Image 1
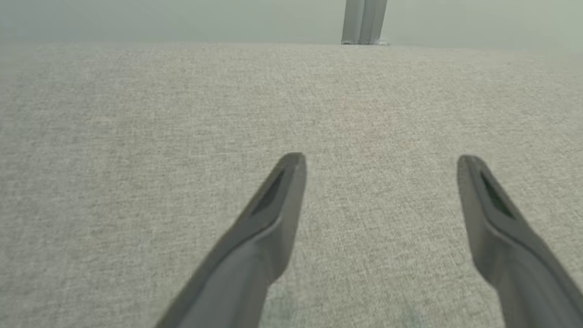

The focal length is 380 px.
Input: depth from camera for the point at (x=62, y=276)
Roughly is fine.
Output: 15 centimeters.
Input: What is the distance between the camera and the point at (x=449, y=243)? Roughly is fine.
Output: 16 centimeters.
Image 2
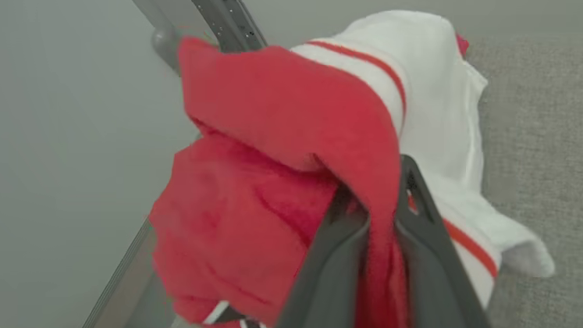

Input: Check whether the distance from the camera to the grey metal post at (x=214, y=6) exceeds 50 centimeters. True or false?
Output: True.
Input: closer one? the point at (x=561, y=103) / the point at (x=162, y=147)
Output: The point at (x=561, y=103).
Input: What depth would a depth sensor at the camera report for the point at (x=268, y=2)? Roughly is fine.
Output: 65 centimeters.
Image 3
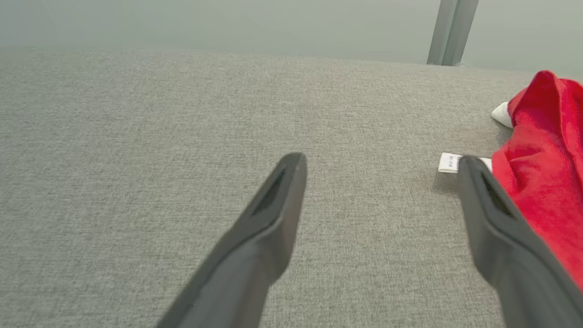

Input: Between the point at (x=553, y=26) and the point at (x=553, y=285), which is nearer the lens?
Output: The point at (x=553, y=285).
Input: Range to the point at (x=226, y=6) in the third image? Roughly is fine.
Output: 66 centimeters.
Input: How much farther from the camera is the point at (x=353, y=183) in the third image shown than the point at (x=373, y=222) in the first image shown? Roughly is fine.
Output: 7 centimeters.
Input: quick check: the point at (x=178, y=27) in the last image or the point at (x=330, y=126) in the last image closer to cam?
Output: The point at (x=330, y=126) in the last image.
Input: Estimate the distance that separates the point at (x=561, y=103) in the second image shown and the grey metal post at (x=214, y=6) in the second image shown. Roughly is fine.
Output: 62 centimeters.
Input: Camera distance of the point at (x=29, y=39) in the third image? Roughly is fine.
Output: 72 centimeters.
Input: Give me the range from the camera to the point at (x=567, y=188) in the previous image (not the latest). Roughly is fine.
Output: 14 centimeters.
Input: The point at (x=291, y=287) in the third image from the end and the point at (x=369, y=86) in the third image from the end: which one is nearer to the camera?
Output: The point at (x=291, y=287) in the third image from the end.
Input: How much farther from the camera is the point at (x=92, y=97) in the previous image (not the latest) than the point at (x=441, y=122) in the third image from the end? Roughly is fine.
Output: 30 centimeters.
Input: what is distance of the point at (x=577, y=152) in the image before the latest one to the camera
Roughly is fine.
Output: 15 centimeters.
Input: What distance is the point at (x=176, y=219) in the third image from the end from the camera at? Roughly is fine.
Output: 17 centimeters.
